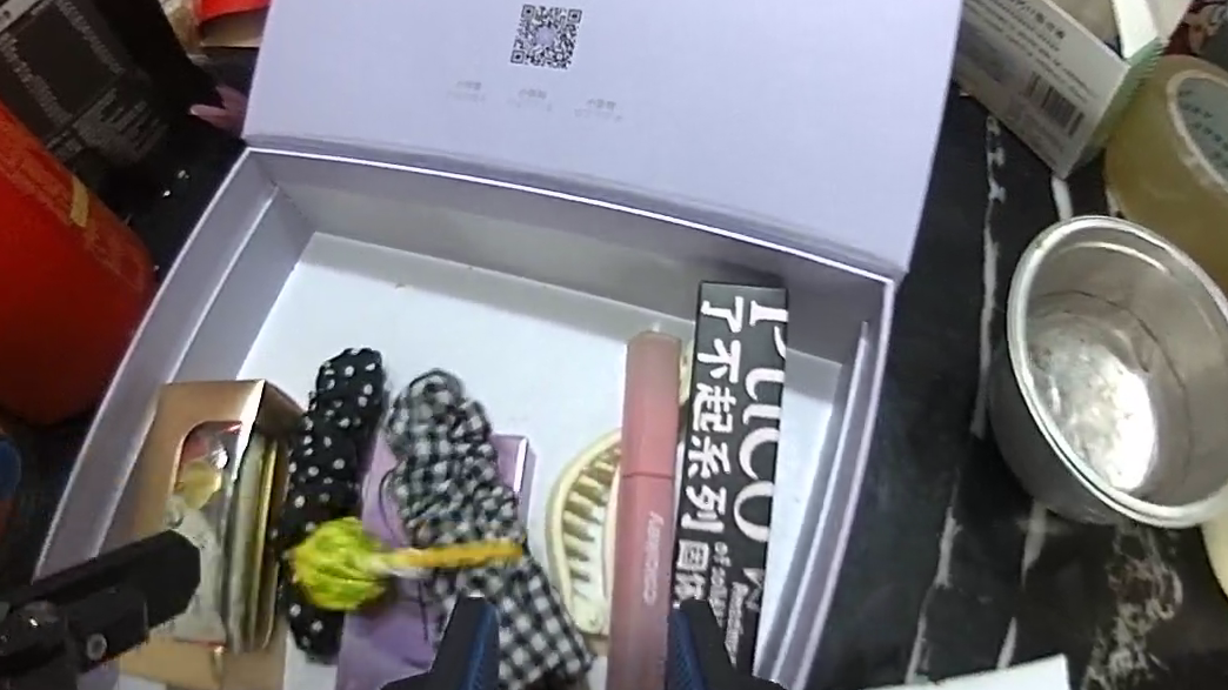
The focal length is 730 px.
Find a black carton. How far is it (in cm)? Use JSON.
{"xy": [734, 450], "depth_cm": 18.9}
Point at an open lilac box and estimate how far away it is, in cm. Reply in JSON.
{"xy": [846, 450], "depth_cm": 17.9}
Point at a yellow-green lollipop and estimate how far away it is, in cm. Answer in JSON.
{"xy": [340, 562], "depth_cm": 18.6}
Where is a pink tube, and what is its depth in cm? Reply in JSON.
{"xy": [642, 521], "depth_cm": 18.8}
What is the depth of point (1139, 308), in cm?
19.2
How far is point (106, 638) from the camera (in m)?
0.105
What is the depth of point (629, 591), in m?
0.186
